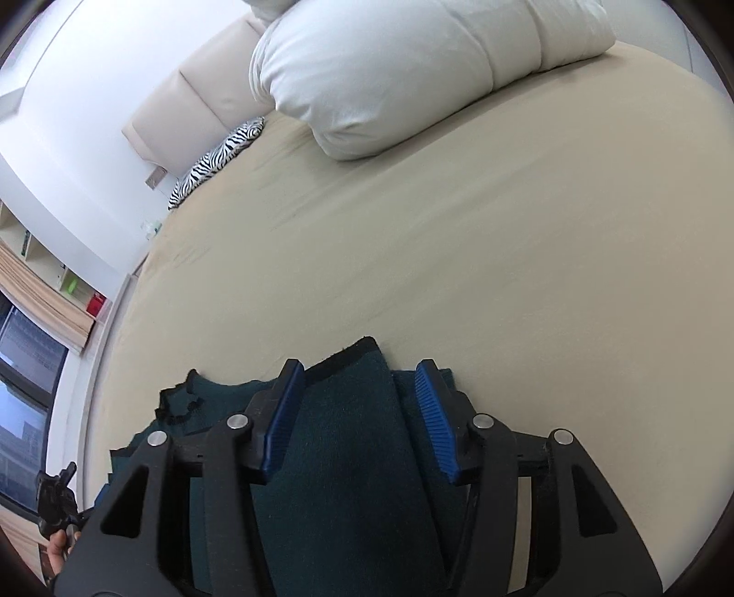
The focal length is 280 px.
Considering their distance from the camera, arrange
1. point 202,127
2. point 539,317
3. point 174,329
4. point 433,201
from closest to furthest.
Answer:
1. point 539,317
2. point 433,201
3. point 174,329
4. point 202,127

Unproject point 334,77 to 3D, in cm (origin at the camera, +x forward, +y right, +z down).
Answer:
(22.7, -2.8, -22.5)

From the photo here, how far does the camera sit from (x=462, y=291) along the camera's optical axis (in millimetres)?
175

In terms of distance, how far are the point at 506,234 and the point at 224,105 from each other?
61.76 inches

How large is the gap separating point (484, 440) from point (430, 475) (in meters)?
0.075

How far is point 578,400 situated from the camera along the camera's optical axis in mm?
108

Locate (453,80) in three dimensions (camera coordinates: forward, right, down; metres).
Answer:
(0.238, 0.103, -0.243)

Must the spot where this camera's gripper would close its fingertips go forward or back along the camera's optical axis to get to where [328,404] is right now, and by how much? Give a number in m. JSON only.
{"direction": "forward", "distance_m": 0.042}

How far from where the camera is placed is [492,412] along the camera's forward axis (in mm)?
129

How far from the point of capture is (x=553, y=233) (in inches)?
6.27

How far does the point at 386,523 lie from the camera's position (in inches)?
4.54

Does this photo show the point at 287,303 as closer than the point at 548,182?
No

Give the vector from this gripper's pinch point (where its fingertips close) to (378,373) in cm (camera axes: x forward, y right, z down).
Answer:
(3.6, 0.9, 0.8)

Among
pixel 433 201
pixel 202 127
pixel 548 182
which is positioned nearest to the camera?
pixel 548 182

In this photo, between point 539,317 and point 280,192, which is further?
point 280,192

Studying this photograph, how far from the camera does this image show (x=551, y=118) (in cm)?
21.0

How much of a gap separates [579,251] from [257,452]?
0.199 m

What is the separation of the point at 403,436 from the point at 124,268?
2.194m

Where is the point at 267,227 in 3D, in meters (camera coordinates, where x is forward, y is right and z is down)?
(0.382, -0.135, -0.101)

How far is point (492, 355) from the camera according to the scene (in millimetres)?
145

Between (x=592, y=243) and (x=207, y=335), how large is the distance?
38.5 centimetres

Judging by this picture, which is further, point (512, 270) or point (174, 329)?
point (174, 329)

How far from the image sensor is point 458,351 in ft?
0.515

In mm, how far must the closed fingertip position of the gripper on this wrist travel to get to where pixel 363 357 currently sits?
48

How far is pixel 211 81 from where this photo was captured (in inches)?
39.36

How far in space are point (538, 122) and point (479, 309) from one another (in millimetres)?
231

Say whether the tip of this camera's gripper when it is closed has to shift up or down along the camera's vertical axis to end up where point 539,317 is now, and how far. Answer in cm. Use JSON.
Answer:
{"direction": "up", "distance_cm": 2.6}
